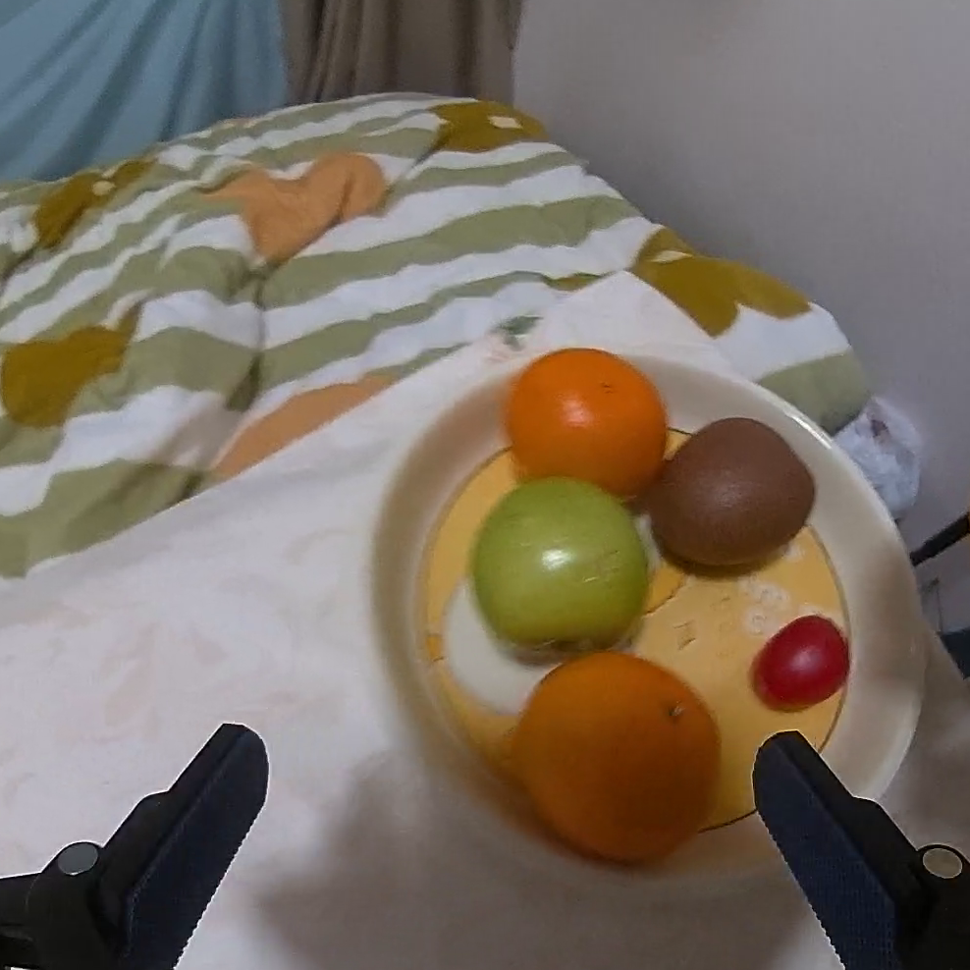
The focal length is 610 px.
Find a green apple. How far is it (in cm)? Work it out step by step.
Location: (560, 564)
Edge pixels: (467, 568), (649, 560)
Span in the image = sqrt((649 - 467)^2 + (568 - 560)^2) = 182 px
Physical span ≈ 5.2 cm
Depth = focal length * physical span / span in the image = 610 * 5.2 / 182 = 17.4 cm
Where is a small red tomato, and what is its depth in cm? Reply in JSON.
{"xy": [801, 659], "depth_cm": 18.2}
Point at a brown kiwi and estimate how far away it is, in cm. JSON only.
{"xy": [732, 492], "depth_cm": 19.3}
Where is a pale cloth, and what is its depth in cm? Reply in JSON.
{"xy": [124, 707], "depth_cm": 17.7}
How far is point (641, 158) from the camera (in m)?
0.813
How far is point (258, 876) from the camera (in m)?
0.158
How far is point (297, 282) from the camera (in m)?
0.576
